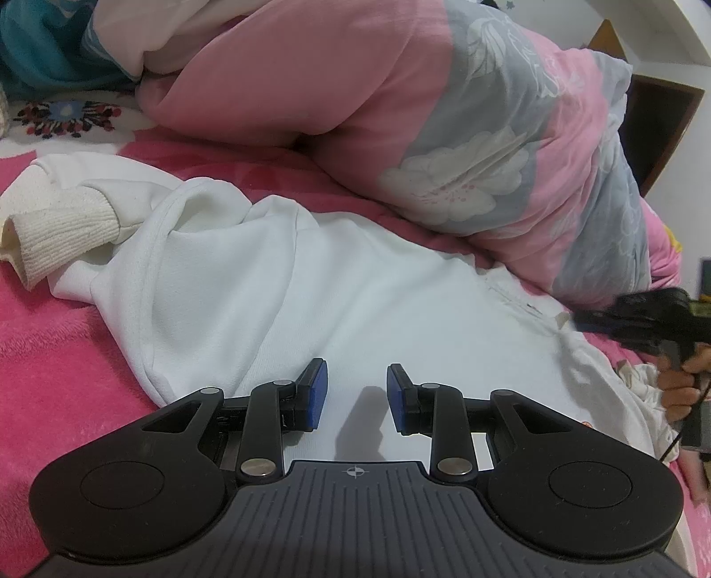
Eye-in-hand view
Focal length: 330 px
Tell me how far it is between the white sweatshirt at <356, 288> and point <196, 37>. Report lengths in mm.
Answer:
221 millimeters
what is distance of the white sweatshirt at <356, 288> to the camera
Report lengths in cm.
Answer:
20.6 centimeters
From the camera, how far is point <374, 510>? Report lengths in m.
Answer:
0.050 meters
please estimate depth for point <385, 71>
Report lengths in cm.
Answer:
18.4 centimeters
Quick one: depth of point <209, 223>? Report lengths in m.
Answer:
0.144 meters
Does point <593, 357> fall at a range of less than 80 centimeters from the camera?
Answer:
yes
